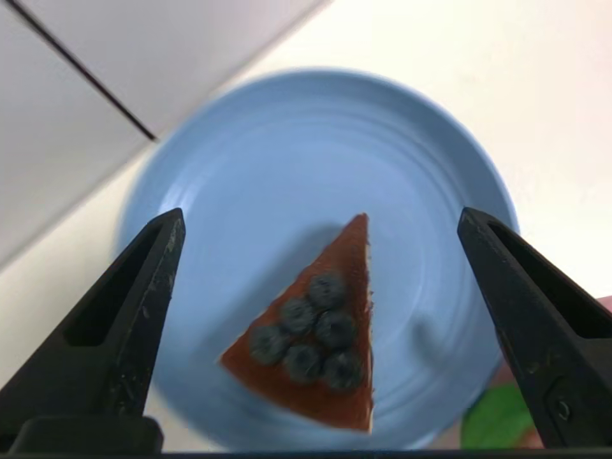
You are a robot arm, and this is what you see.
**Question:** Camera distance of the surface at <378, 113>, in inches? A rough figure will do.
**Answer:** That's 9 in.

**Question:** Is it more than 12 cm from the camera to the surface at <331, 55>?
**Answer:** yes

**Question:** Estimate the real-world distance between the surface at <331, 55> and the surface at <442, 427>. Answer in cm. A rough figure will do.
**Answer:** Straight line: 22 cm.

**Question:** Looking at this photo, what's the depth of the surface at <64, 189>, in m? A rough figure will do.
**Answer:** It's roughly 0.24 m from the lens.

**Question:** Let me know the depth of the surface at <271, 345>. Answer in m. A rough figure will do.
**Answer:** 0.18 m from the camera.

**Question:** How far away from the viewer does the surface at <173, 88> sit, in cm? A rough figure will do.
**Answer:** It's 24 cm away.

